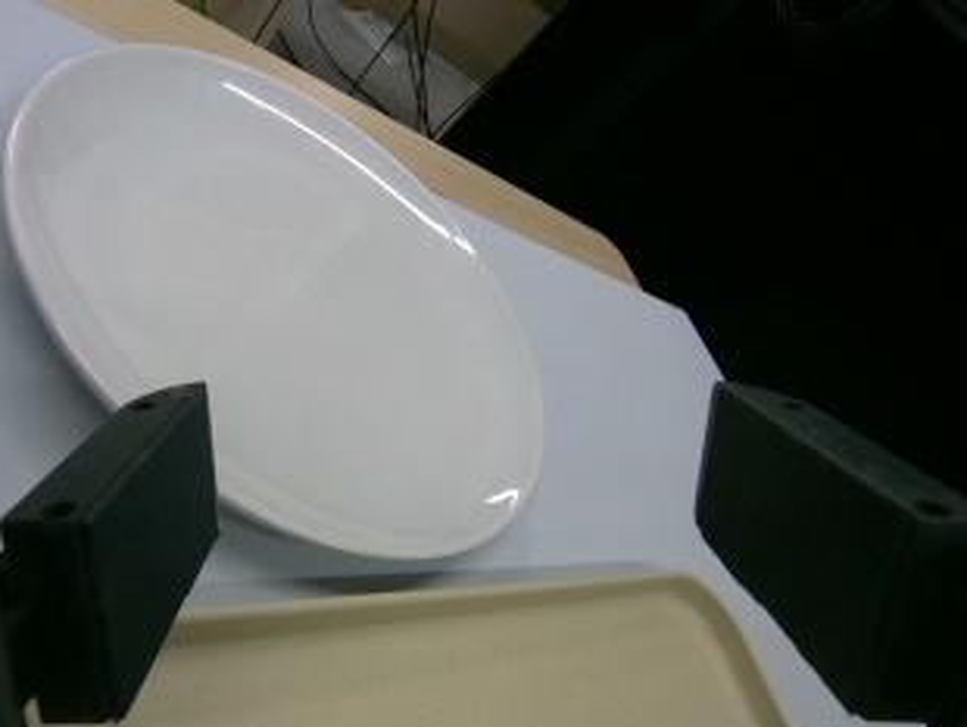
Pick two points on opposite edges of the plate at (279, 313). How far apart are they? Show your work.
True size ≈ 19.3 cm
Edge pixels: (30, 96), (520, 507)
Size in pixels = √((520 − 30)² + (507 − 96)²) = 640 px
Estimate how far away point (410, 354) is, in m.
0.273
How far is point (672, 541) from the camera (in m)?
0.329
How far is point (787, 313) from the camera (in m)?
1.052
